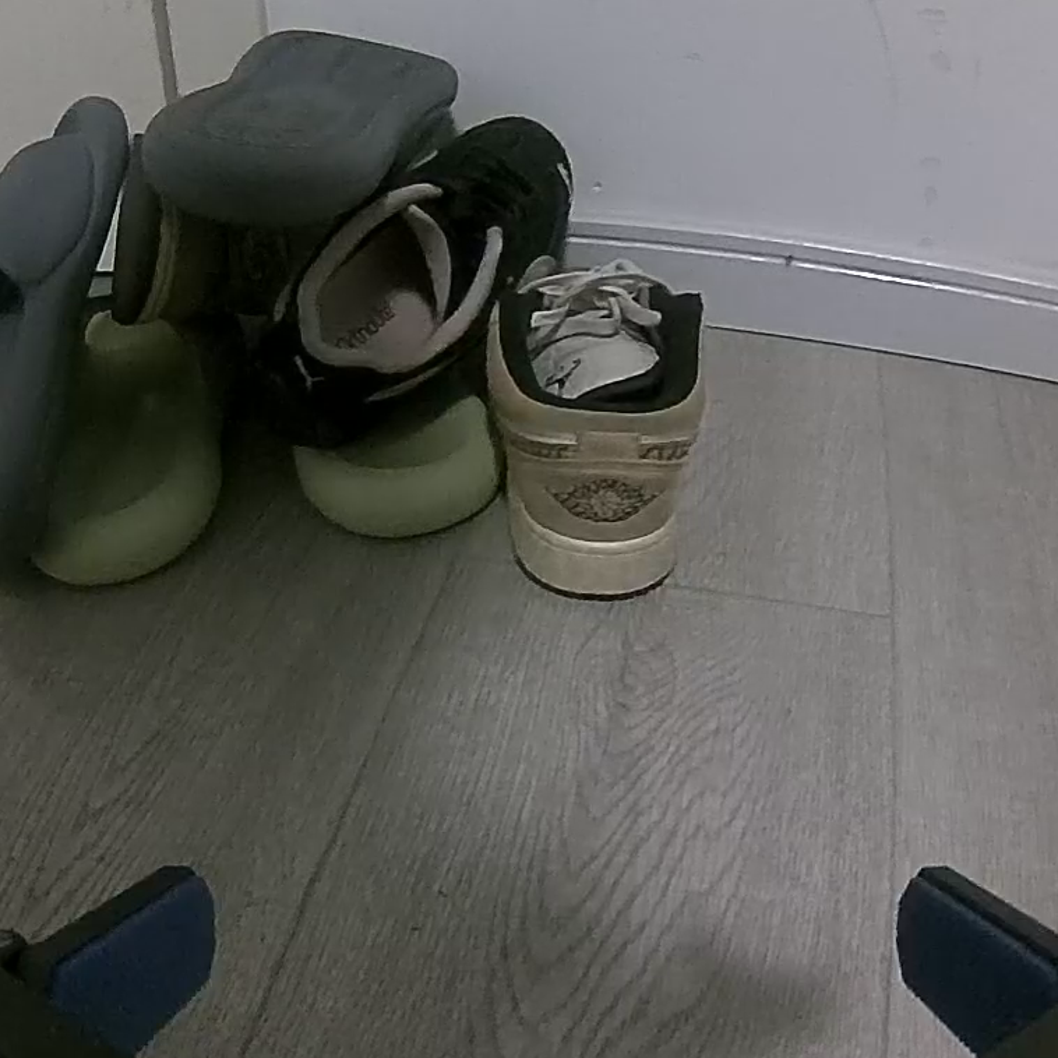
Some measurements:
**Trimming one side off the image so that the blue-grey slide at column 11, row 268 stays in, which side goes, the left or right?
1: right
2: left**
1

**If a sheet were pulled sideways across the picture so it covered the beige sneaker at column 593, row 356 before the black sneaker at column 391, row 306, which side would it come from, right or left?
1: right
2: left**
1

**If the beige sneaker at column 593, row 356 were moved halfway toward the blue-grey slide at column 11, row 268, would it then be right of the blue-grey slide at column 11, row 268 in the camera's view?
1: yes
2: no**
1

